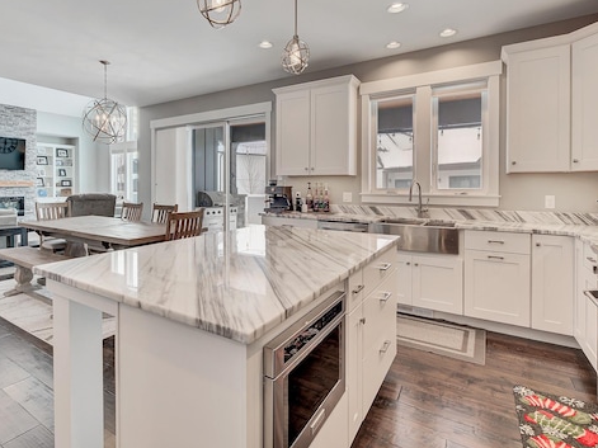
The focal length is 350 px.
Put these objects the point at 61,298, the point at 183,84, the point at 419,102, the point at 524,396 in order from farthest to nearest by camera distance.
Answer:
the point at 183,84, the point at 419,102, the point at 524,396, the point at 61,298

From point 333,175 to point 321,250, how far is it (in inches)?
106

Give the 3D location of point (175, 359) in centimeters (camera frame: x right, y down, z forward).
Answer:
(-34, 37, 95)

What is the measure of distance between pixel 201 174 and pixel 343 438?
4.93 m

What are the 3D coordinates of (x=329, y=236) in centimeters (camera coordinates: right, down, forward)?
(18, 8, 225)

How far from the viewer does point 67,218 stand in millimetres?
4254

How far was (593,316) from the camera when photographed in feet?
7.81

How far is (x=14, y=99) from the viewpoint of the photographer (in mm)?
8216

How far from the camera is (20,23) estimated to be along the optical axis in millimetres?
3023

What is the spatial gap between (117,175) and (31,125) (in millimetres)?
2524

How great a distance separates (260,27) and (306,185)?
1.99m

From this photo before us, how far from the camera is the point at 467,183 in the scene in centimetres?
376

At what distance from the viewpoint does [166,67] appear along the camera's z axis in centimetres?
425

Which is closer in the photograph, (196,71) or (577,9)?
(577,9)

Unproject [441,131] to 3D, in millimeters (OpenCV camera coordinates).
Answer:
(1486, -989, 3849)

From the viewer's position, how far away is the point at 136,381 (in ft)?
3.40

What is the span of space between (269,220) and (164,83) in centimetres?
259

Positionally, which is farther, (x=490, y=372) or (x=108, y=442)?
(x=490, y=372)

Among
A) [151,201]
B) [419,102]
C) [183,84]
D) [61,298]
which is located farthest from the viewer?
[151,201]

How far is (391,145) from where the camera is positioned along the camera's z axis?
13.5ft

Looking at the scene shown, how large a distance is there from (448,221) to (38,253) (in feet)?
14.0

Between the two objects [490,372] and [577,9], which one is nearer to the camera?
[490,372]

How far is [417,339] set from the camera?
2.99 m
